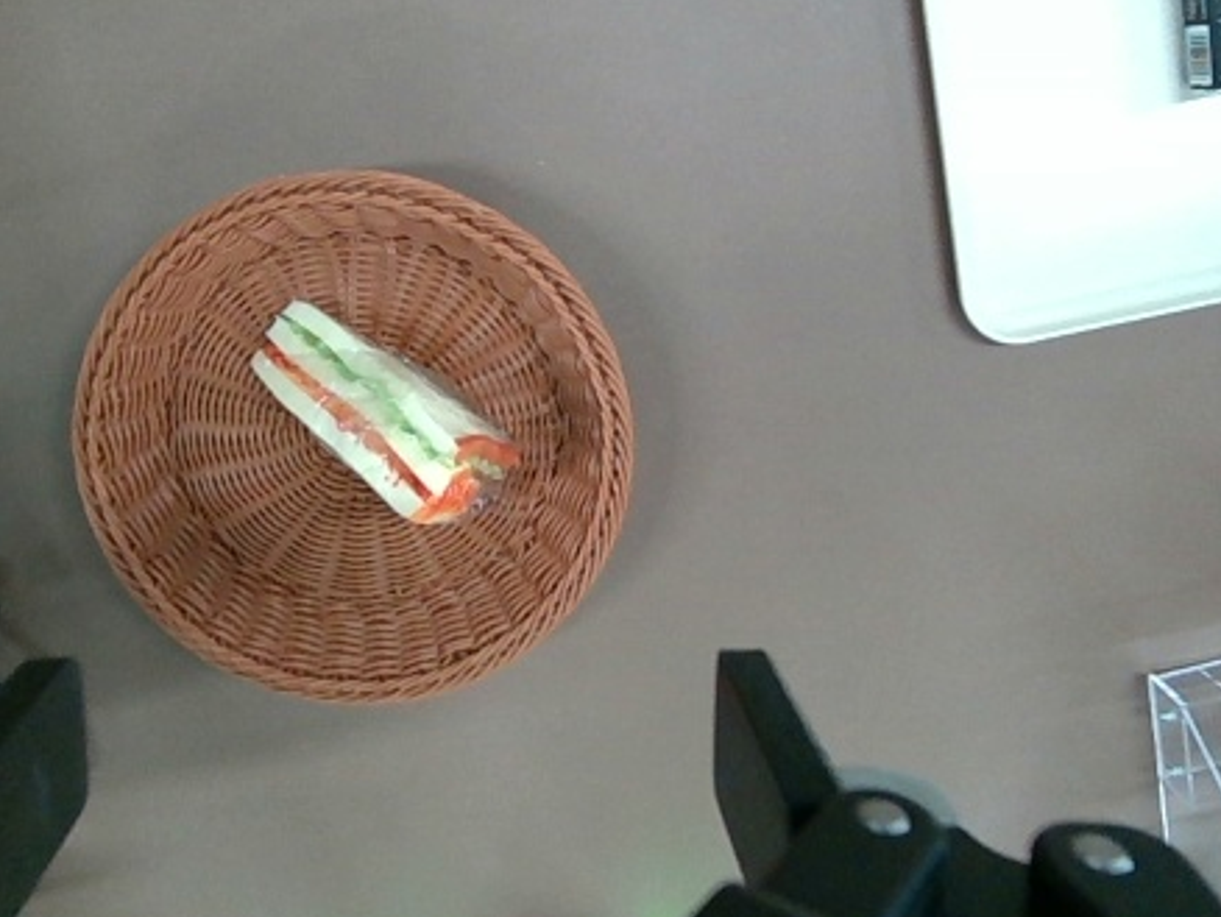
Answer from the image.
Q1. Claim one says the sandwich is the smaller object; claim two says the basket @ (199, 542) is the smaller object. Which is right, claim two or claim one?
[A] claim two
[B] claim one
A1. B

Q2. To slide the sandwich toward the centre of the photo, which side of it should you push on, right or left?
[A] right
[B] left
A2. B

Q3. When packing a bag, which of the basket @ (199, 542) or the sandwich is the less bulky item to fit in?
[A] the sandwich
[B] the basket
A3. A

